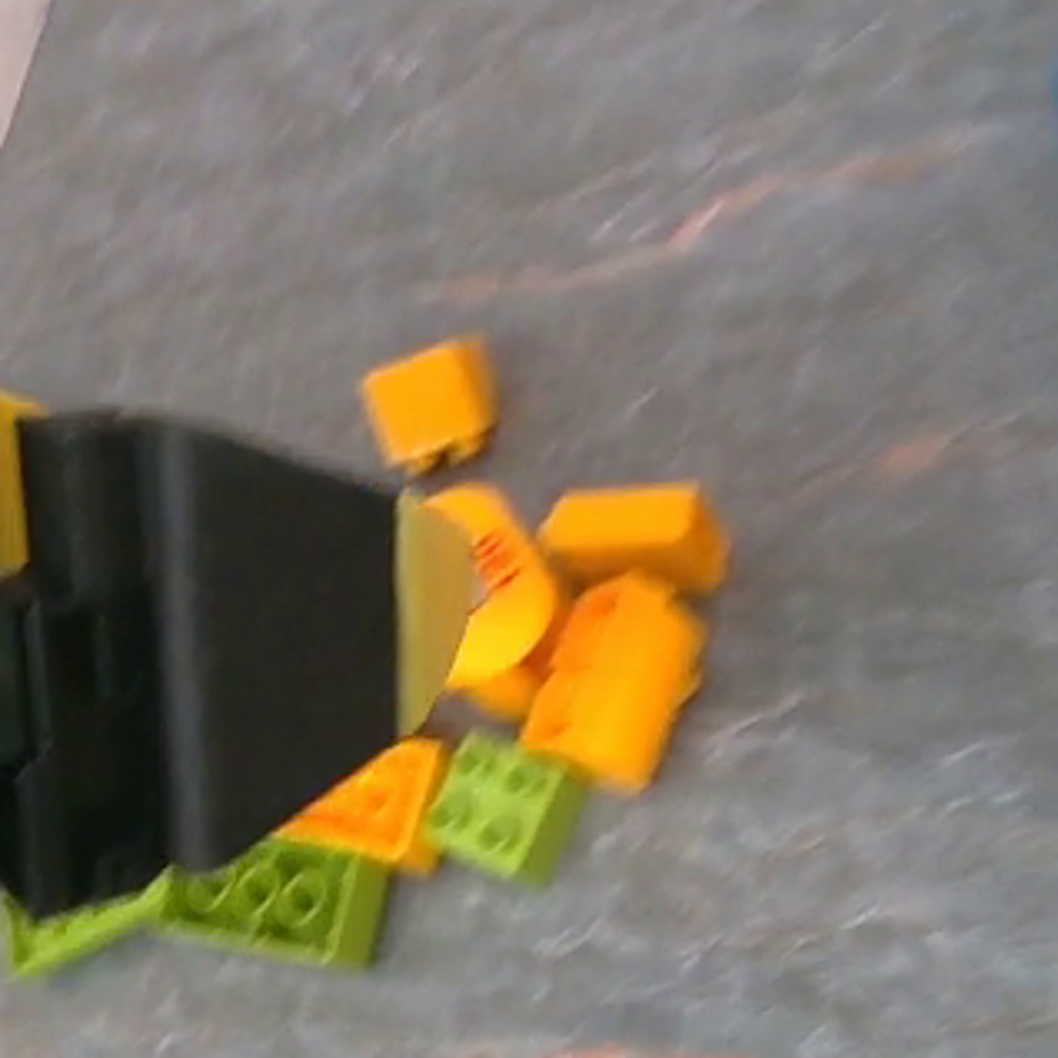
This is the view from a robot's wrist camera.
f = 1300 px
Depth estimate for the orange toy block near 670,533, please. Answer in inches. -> 13.2
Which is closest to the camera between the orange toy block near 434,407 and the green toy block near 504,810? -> green toy block
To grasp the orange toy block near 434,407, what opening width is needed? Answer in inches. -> 1.5
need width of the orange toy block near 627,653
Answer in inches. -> 1.5
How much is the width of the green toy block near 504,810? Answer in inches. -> 1.4
